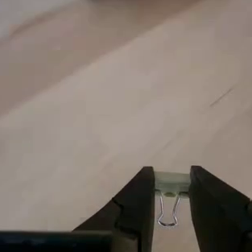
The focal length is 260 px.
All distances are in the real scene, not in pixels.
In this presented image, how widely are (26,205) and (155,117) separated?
0.327 feet

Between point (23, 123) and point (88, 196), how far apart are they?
0.205 ft

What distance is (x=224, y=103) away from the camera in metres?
0.190

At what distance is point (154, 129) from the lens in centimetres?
17.8

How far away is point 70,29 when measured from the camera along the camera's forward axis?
188 mm

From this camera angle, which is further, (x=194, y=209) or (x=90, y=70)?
(x=90, y=70)

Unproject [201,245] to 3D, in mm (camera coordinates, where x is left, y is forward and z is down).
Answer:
(-22, 72, 34)

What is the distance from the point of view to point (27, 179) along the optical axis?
0.530 ft

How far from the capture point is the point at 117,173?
0.553 feet

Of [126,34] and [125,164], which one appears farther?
[126,34]

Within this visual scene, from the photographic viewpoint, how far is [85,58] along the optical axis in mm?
185

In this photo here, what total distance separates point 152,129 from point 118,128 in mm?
23

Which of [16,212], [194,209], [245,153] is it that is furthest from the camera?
[245,153]

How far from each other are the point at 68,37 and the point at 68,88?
3.8cm

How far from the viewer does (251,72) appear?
0.199 m

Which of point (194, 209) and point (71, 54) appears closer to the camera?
point (194, 209)

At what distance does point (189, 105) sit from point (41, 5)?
127 mm

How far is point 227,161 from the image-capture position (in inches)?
7.06

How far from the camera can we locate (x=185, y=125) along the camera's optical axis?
0.597 ft

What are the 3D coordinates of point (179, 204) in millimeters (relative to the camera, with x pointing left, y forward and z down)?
(-35, 168, 51)

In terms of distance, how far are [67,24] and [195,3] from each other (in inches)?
4.03

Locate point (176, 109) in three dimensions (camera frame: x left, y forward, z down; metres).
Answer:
(-0.036, 0.184, -0.012)

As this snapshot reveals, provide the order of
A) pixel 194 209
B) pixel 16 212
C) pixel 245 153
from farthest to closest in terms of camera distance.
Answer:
pixel 245 153
pixel 16 212
pixel 194 209
